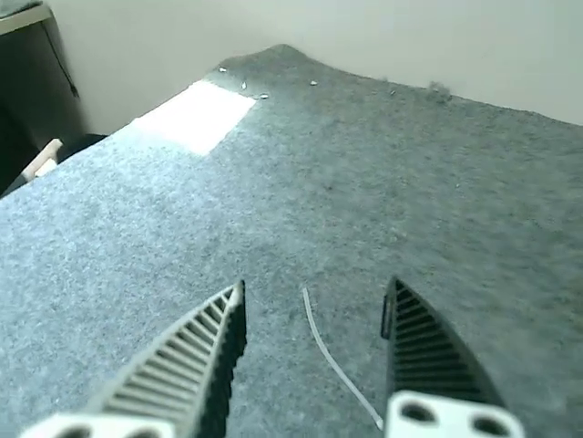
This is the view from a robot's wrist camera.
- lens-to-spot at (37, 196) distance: 37 cm.
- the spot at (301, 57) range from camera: 56 cm.
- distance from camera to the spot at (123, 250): 32 cm.
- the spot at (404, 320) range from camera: 11 cm.
